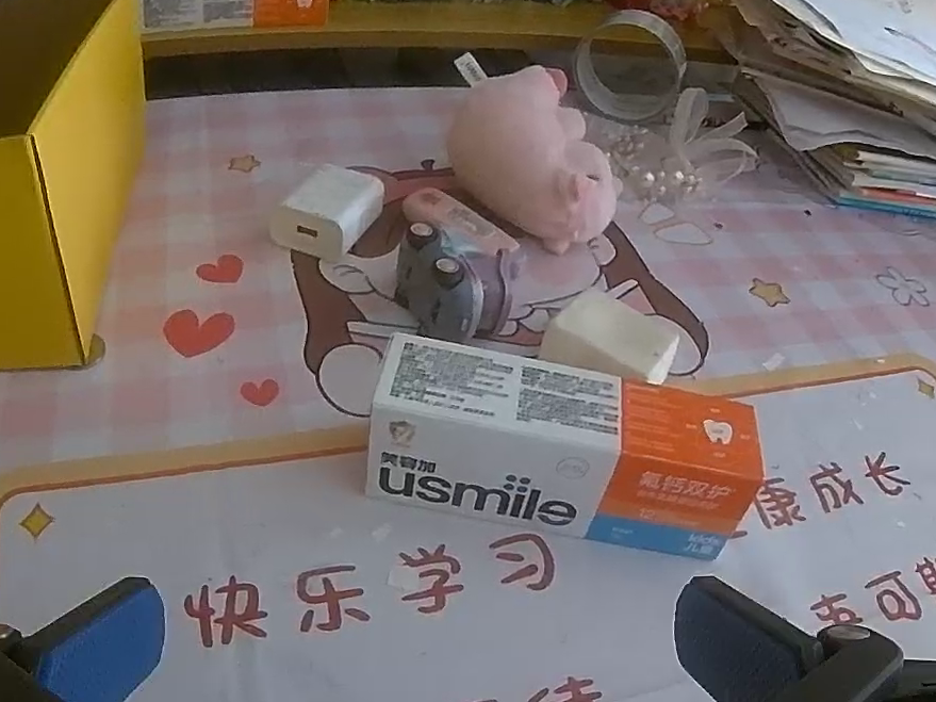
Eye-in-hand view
For a two-finger grasp, how wide is the pink plush toy? Roughly is fine.

approximately 7 centimeters

